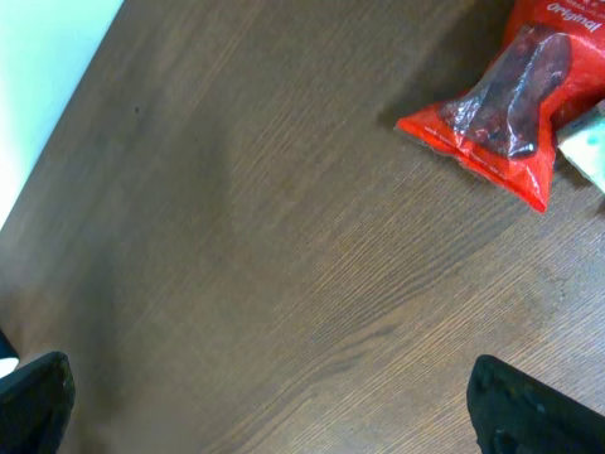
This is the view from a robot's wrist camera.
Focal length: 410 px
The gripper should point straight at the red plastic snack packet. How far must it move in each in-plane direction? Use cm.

Right 17.5 cm; up 6.9 cm

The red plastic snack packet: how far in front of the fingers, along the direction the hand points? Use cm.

17.7 cm

